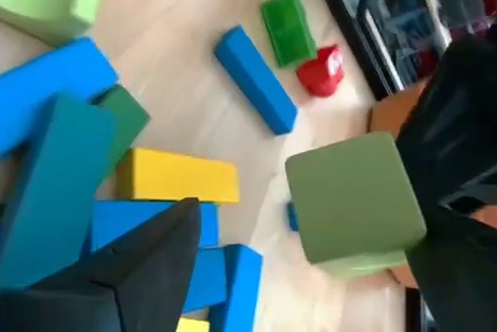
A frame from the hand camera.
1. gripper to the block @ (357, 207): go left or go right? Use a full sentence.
Relative to my fingers, the block @ (357, 207) is on my right.
